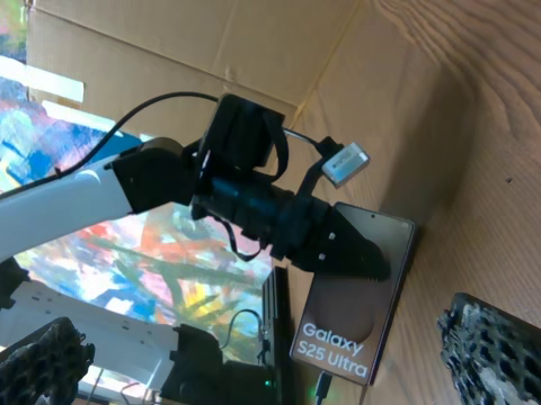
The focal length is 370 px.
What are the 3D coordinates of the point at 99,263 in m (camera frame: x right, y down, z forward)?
(-0.581, 0.209, 1.209)

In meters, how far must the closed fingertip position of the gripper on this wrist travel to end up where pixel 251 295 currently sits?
1.252

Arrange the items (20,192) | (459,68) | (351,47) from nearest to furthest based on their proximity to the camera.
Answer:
(20,192) < (459,68) < (351,47)

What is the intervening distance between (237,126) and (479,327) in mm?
296

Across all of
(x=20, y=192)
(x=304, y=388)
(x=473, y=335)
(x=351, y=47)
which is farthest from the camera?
(x=351, y=47)

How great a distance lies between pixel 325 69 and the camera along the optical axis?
0.773m

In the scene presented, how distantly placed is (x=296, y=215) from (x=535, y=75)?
209 millimetres

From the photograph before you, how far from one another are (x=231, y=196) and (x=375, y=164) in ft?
0.661

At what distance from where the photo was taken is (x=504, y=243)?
0.263 metres

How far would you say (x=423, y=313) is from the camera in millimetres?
316

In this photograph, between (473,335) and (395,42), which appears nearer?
(473,335)

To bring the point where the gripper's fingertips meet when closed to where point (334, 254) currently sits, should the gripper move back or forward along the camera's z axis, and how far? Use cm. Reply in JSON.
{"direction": "forward", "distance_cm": 24.7}

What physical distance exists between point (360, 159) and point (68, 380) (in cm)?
29.9

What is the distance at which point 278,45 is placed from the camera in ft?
2.460

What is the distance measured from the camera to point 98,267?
122.2 cm

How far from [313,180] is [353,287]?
0.109 meters

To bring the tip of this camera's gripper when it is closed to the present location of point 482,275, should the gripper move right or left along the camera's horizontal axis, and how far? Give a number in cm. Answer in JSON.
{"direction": "right", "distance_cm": 15.9}

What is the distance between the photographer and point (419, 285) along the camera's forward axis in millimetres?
328

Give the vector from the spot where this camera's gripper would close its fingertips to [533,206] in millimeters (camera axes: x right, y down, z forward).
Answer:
(180, -32, 157)

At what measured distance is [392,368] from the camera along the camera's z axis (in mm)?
329

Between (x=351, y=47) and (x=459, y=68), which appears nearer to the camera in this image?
(x=459, y=68)

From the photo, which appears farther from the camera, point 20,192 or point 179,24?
point 179,24

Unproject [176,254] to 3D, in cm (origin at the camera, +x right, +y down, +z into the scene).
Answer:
(-30.8, 17.0, 117.7)

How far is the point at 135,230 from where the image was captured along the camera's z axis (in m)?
1.104

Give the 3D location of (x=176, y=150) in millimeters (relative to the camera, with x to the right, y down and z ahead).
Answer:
(-93, -52, 355)

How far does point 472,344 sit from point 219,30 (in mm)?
768

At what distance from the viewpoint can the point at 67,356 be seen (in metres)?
0.085
